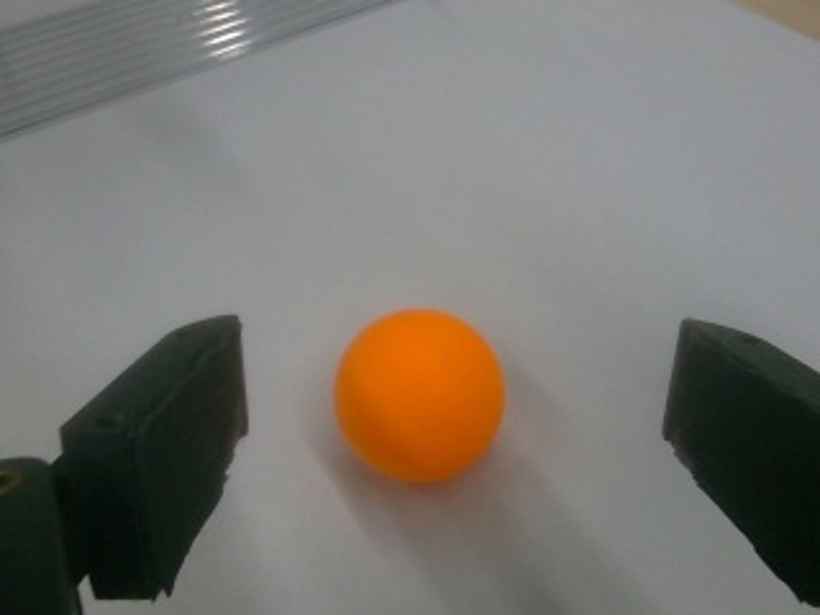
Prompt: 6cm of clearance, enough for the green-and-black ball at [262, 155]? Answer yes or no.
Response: not in this picture

